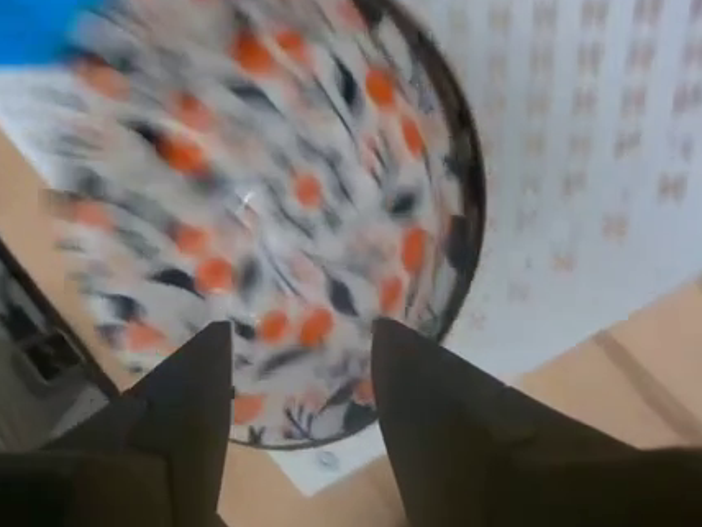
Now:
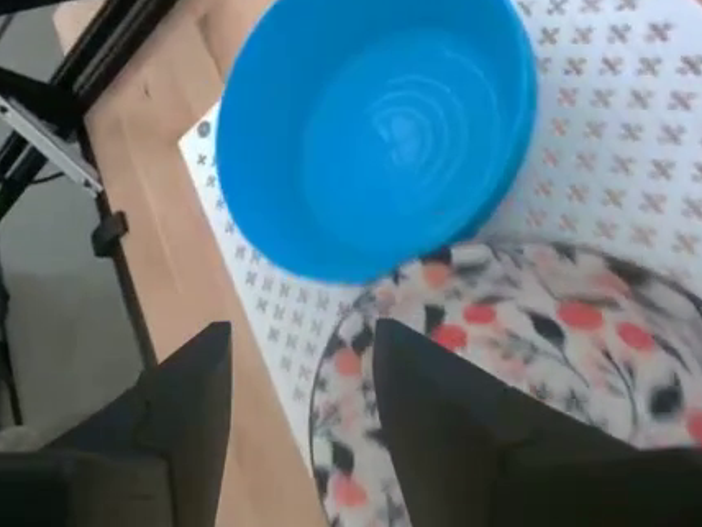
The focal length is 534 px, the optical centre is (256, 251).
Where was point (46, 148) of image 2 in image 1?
out of view
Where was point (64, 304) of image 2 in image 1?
out of view
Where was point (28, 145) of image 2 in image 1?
out of view
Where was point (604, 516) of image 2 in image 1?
on the gripper
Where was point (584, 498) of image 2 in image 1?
on the gripper
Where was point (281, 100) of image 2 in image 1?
out of view
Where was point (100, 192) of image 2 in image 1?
out of view
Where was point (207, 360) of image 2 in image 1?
on the gripper
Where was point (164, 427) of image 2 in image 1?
on the gripper
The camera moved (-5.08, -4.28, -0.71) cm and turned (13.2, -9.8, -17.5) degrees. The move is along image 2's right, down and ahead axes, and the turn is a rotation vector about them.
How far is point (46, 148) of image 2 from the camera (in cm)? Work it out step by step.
Match in image 1: out of view, so can't triangulate
Estimated depth ≈ 59.4 cm
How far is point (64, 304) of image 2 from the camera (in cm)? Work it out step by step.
Match in image 1: out of view, so can't triangulate
Estimated depth ≈ 214.3 cm
